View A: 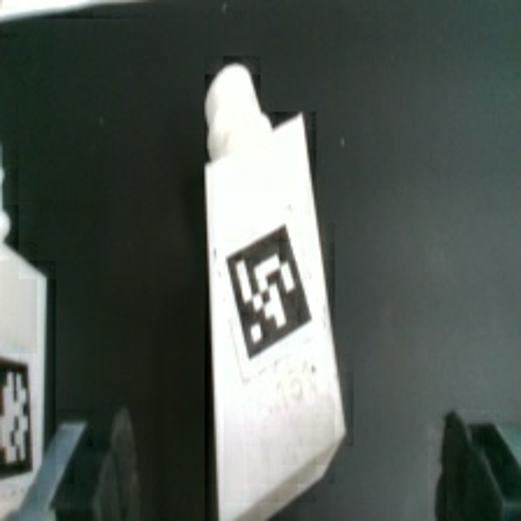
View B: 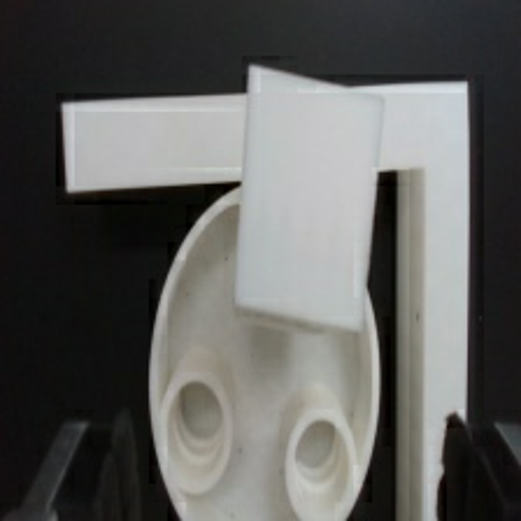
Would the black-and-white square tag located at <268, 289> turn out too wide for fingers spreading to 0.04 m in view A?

No.

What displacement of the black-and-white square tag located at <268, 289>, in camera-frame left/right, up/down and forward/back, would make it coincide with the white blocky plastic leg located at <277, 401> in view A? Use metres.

0.002 m to the right, 0.016 m down, 0.009 m back.

